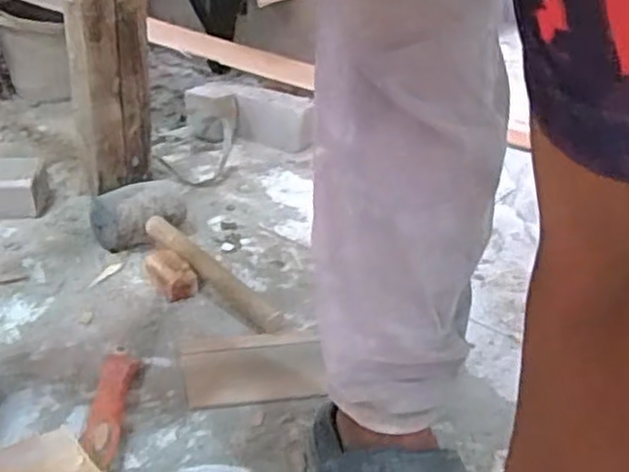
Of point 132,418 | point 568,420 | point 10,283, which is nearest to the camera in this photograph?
point 568,420

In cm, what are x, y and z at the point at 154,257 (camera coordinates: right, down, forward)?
(-18.4, 2.6, 81.6)

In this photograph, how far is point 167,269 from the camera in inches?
31.38

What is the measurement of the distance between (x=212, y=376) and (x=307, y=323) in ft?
0.461

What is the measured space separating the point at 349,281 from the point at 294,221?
482 millimetres

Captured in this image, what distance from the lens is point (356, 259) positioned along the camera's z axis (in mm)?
498

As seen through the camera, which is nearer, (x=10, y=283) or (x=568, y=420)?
(x=568, y=420)

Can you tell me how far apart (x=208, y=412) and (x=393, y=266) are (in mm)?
271

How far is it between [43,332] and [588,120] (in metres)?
0.660

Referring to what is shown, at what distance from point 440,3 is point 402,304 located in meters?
0.191

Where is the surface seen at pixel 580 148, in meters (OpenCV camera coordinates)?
(0.065, -0.021, 0.186)

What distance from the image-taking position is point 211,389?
0.671 m

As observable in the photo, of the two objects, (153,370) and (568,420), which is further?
(153,370)

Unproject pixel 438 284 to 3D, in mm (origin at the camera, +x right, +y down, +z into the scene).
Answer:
(80, 33, 483)

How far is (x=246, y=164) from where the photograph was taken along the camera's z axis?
1.103 metres

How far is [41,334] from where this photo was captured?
72.2cm

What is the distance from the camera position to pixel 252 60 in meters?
1.262

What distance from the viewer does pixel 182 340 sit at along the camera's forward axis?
2.396ft

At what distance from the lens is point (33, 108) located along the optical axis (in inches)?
47.35

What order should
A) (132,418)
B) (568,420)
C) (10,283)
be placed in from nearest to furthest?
(568,420)
(132,418)
(10,283)

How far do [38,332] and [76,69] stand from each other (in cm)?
35.2

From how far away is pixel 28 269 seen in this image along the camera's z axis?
0.829 m
